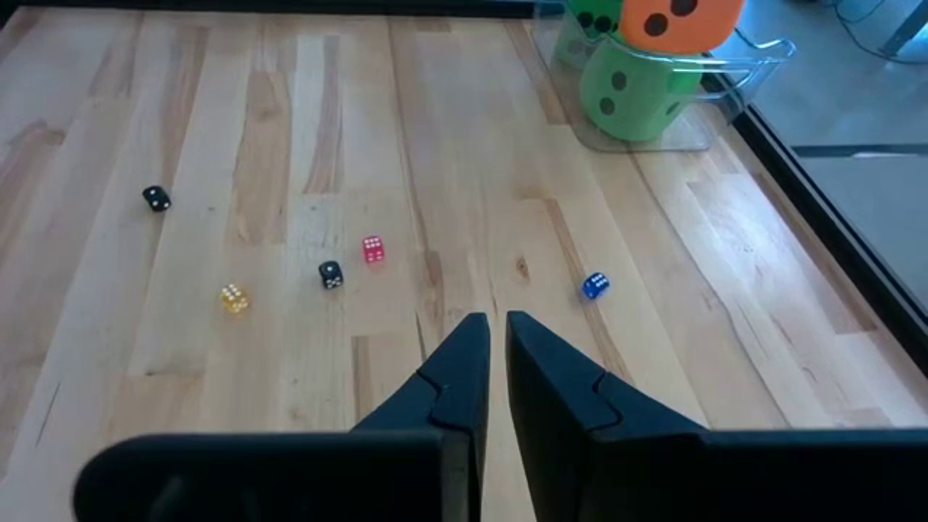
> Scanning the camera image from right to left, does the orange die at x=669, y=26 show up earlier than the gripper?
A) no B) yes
B
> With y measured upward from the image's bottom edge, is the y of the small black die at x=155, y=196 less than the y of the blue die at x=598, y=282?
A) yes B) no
B
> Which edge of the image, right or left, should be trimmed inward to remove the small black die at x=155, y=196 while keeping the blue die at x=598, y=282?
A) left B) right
A
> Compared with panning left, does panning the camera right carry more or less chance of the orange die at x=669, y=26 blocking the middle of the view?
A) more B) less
A
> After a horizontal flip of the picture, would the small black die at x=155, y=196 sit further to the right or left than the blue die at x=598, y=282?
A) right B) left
A
